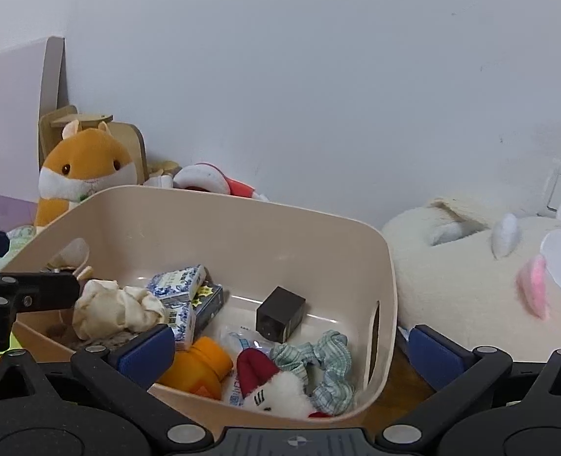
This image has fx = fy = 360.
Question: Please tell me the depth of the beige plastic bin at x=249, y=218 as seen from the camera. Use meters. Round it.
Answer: Approximately 0.35 m.

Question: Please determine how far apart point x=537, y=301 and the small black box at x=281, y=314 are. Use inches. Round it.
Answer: Approximately 9 in.

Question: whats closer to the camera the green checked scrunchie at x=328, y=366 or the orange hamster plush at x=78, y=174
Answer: The green checked scrunchie.

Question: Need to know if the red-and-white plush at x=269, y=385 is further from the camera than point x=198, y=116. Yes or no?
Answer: No.

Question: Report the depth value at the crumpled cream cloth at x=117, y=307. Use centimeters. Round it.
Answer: Approximately 26 cm.

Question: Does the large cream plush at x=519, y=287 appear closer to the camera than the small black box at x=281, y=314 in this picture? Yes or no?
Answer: Yes.

